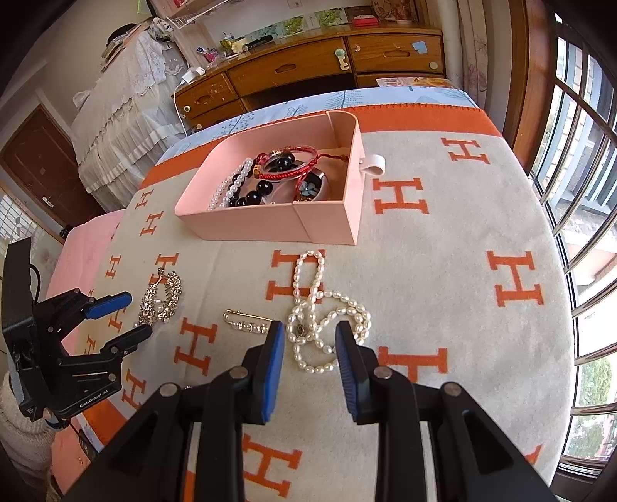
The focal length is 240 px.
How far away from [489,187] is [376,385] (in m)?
0.205

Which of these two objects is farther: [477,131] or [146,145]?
[146,145]

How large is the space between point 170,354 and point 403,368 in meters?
0.200

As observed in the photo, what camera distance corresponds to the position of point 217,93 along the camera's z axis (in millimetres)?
776

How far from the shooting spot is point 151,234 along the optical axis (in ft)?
0.956

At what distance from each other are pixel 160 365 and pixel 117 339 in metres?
0.051

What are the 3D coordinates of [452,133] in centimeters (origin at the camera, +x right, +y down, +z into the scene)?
(16.8, -15.5, 20.6)

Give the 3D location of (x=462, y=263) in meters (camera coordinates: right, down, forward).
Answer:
(0.111, -0.002, 0.145)

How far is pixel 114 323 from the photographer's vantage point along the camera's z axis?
237 mm

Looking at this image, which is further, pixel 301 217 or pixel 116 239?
pixel 116 239

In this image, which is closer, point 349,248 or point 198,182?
point 349,248

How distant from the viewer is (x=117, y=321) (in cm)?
23.6

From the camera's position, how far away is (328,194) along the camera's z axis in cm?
20.1

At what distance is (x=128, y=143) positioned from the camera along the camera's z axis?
3.092 ft

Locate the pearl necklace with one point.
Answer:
[322,309]

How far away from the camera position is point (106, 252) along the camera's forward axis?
1.108 ft

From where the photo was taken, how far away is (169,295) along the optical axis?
218 millimetres

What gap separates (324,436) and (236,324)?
107 millimetres
